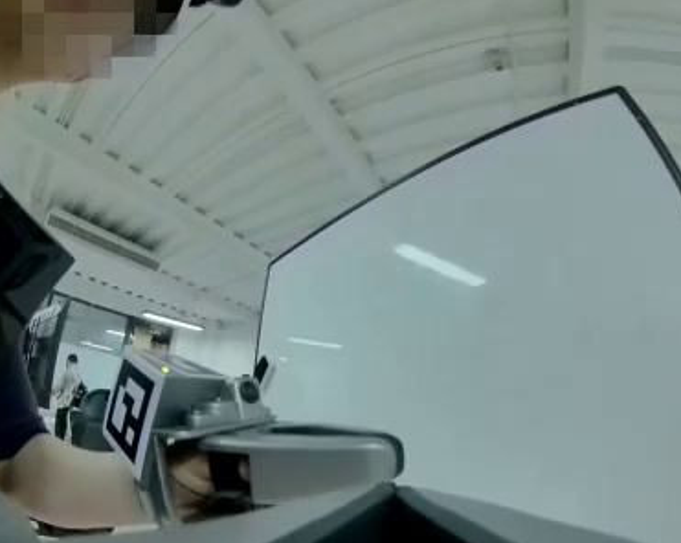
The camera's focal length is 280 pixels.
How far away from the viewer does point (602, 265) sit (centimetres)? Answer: 30.7 cm or so.
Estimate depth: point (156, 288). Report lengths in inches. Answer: About 147.1 in from the camera.
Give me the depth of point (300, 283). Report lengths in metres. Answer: Depth: 0.961 m.
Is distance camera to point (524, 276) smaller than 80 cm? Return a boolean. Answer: true
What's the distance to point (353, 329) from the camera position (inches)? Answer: Roughly 26.2 in.
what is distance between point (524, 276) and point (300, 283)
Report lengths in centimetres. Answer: roughly 71.1 cm
